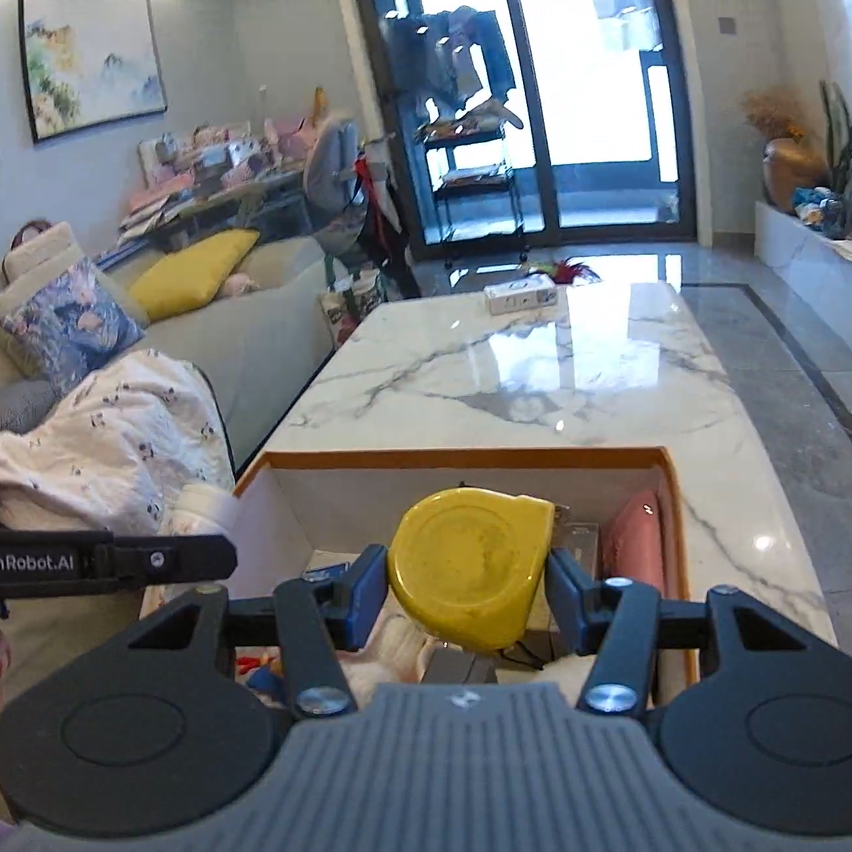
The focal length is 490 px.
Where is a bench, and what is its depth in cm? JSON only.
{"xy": [541, 379], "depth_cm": 62.3}
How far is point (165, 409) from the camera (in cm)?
85.1
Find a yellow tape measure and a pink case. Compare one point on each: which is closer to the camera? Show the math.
Yellow tape measure: pixel (469, 566), depth ≈ 13.7 cm
Pink case: pixel (634, 541), depth ≈ 29.2 cm
Comparison: 13.7 < 29.2
Closer to the camera: yellow tape measure
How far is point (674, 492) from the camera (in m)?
0.263
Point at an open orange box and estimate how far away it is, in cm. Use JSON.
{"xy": [464, 457], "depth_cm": 33.0}
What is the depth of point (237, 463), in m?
1.077
